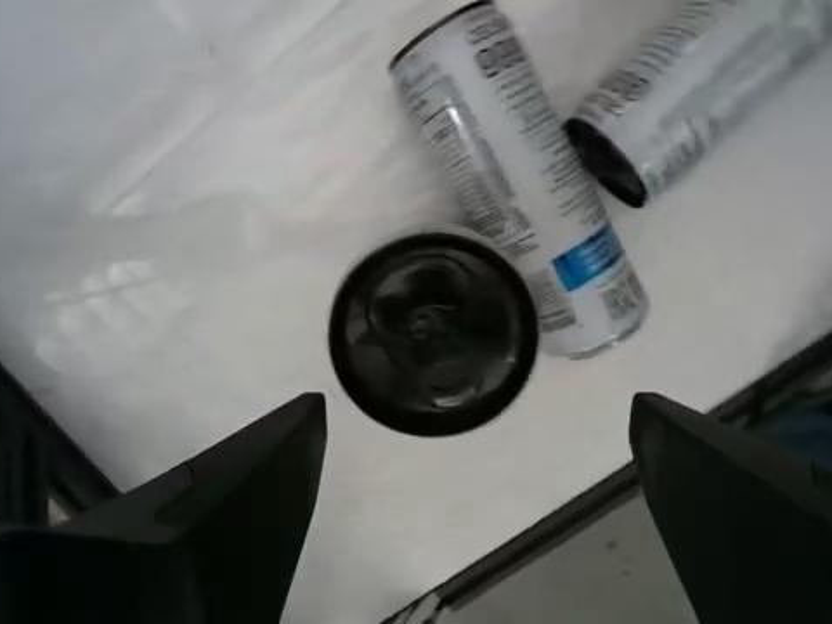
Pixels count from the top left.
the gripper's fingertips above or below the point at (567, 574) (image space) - above
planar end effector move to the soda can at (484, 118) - right by 1.4 cm, up by 5.4 cm
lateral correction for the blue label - right by 6.2 cm
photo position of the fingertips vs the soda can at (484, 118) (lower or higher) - lower
